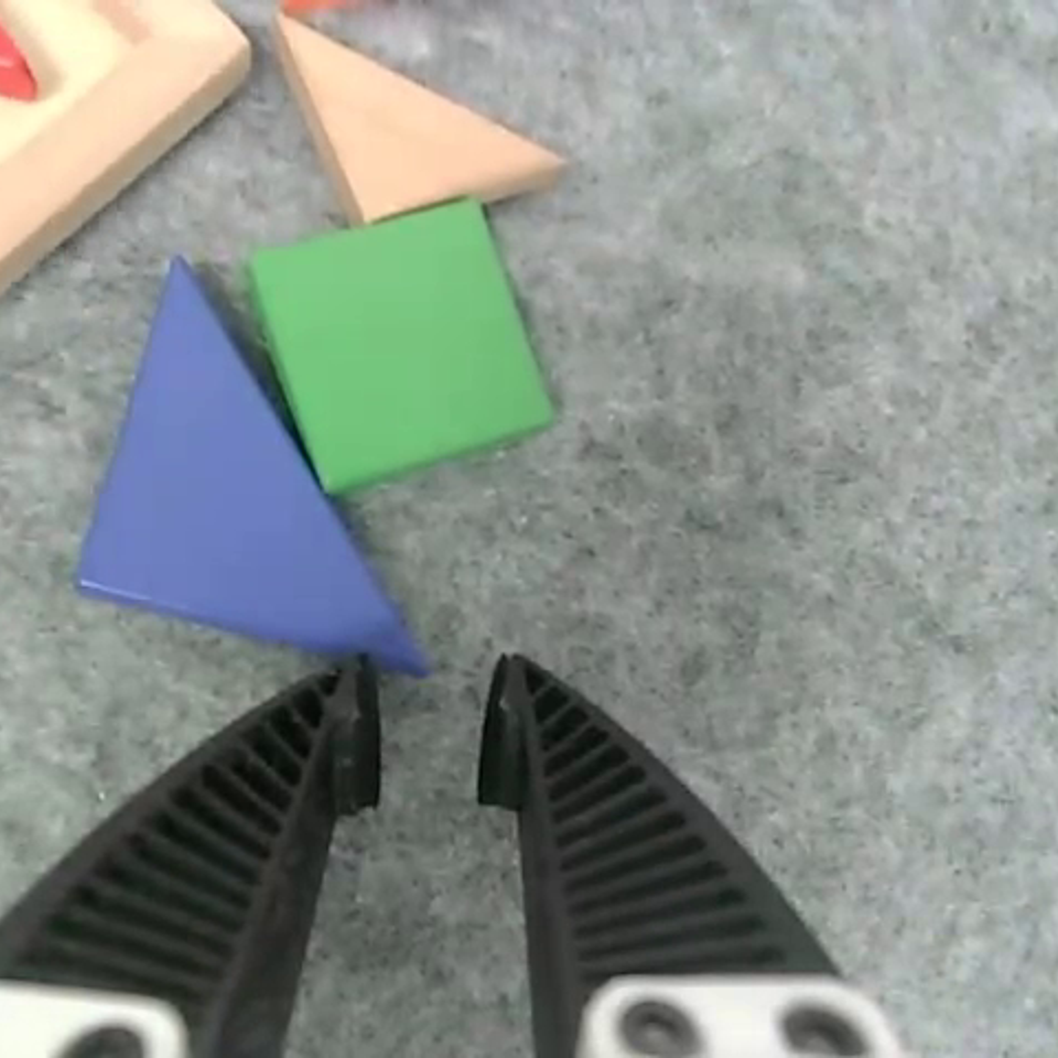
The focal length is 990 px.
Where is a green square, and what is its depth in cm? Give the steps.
Pixel: (402, 353)
Opposite edges: (280, 380), (514, 302)
Apparent span = √((514 - 280)² + (380 - 302)²) = 247 px
Real span ≈ 3.7 cm
Distance from the camera = focal length × real span / apparent span = 990 × 3.7 / 247 = 14.8 cm
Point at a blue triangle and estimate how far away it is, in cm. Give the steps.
Pixel: (217, 530)
Opposite edges: (87, 594), (304, 463)
Apparent span = √((304 - 87)² + (594 - 463)²) = 253 px
Real span ≈ 3.3 cm
Distance from the camera = focal length × real span / apparent span = 990 × 3.3 / 253 = 12.9 cm
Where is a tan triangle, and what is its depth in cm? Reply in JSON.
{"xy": [402, 148], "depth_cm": 14.8}
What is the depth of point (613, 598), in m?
0.16
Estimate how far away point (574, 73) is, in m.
0.16
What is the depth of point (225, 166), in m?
0.15
